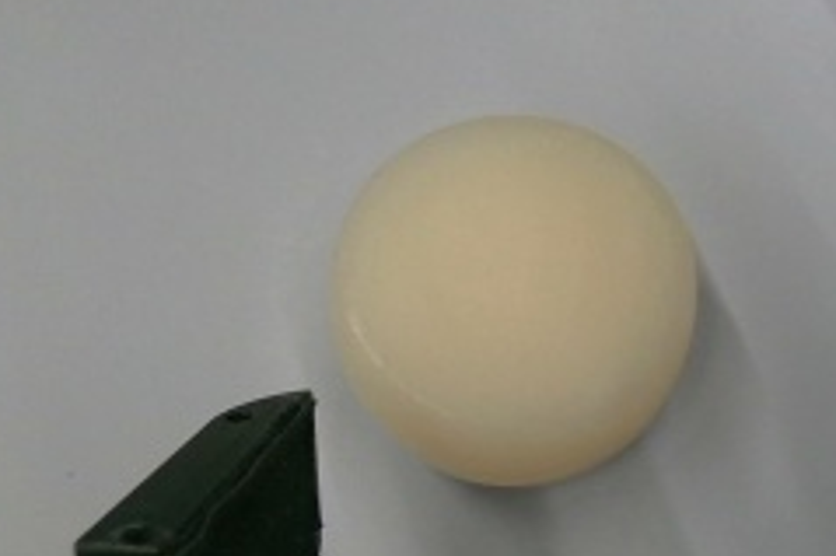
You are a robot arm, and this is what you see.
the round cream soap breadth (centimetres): 6.4
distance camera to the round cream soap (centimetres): 13.0
